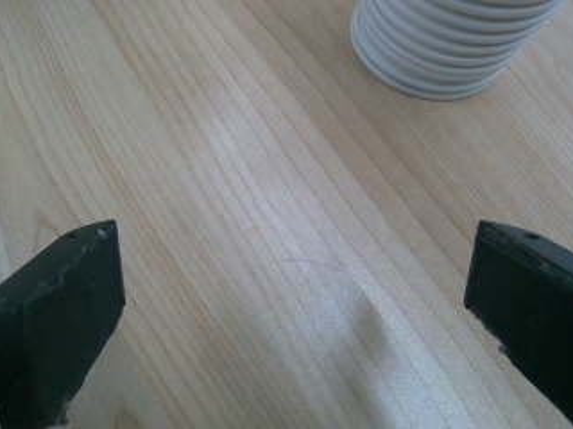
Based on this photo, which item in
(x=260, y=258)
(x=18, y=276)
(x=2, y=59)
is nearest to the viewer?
(x=18, y=276)

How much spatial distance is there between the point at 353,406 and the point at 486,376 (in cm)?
4.5

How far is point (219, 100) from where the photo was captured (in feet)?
0.531

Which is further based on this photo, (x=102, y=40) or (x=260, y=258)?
(x=102, y=40)

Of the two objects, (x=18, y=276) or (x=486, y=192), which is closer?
(x=18, y=276)

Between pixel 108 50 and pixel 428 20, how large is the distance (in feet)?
0.432

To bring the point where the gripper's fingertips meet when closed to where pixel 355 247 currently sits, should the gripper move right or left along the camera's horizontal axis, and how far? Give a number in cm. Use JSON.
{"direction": "right", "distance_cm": 2.4}

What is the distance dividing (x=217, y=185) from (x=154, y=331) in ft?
0.186

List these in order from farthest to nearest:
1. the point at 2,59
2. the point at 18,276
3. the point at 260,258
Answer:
the point at 2,59, the point at 260,258, the point at 18,276

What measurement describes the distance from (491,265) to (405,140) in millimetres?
88

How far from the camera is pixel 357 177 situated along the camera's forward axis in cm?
15.5

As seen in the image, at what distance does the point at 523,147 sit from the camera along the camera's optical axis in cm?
17.0

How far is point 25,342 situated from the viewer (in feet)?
0.185

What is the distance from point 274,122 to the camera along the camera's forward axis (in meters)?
0.161

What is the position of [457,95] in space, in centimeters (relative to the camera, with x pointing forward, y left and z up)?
(17.3, -7.3, 5.1)

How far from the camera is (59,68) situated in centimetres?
15.9

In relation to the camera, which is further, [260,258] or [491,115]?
[491,115]

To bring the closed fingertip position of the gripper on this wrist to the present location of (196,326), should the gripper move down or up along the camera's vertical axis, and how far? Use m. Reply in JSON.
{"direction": "down", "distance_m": 0.030}

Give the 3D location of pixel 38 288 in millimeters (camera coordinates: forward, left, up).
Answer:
(61, 41, -12)

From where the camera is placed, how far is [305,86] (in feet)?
0.558

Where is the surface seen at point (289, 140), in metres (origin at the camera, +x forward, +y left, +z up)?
(0.158, -0.001, 0.030)

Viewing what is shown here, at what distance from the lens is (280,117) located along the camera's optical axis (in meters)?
0.162

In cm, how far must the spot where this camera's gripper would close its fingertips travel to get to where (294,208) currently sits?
3.5

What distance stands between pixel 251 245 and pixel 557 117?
148 mm

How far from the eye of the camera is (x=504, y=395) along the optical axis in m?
0.129

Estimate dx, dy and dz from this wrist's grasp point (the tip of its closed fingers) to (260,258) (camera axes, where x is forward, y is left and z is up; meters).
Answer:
(0.024, 0.010, -0.009)

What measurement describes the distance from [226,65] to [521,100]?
5.23 inches
